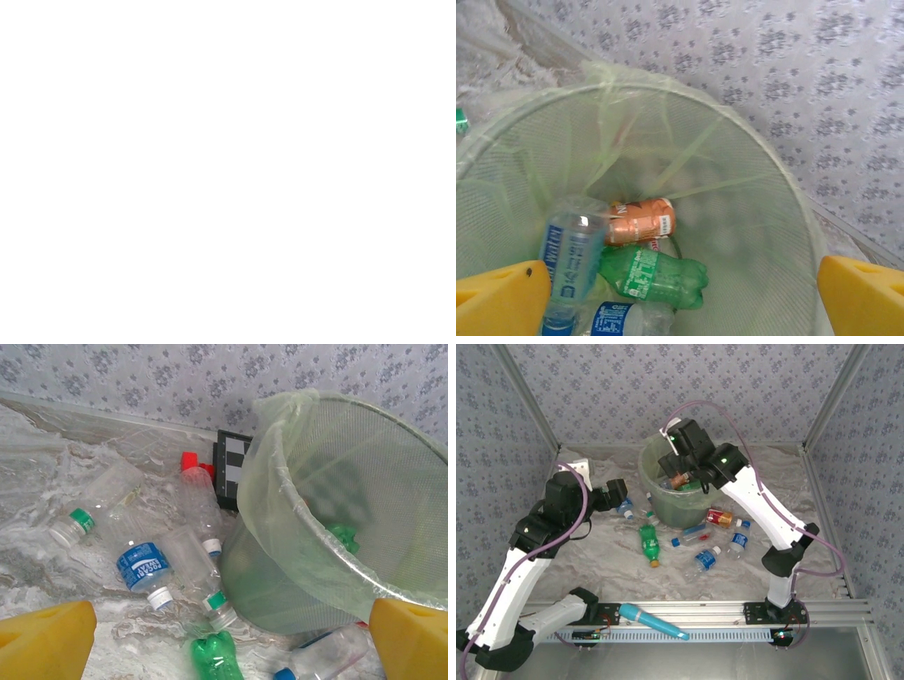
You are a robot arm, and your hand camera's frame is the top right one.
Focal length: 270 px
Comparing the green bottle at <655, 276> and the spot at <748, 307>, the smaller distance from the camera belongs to the spot at <748, 307>.
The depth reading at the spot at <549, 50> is 56.8 centimetres.
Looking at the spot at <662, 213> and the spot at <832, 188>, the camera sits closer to the spot at <662, 213>.
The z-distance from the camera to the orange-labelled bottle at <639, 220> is 35.4 centimetres.
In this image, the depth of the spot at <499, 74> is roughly 50.6 centimetres.
